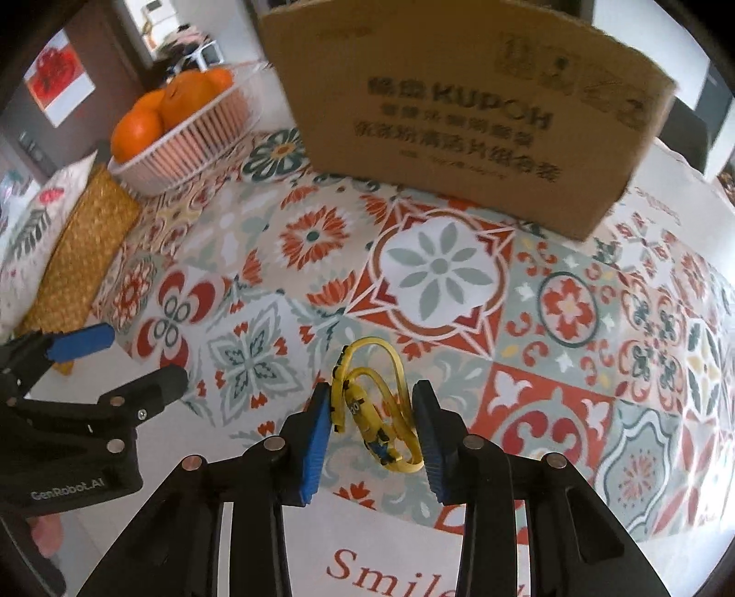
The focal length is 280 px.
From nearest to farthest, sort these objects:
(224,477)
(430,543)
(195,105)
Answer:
(224,477)
(430,543)
(195,105)

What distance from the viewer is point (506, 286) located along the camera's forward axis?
0.534 feet

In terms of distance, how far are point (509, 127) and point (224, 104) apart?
0.944 feet

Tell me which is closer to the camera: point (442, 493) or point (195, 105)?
point (442, 493)

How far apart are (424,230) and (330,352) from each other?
0.101 meters

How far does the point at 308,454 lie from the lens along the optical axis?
0.242ft

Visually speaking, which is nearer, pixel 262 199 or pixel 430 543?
pixel 430 543

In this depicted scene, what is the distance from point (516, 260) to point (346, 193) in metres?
0.136

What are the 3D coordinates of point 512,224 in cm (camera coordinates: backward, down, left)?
(-17.9, -6.6, -10.2)

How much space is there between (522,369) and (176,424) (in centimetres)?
23.1

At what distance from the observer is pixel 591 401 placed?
12.8cm

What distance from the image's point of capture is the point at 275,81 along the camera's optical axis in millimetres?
358

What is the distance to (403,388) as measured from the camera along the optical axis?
12.0 cm

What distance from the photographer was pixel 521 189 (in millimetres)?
152

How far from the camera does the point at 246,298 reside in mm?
184

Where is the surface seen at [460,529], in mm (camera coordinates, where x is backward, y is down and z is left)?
(-115, 115, -47)

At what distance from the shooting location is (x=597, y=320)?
0.475 ft
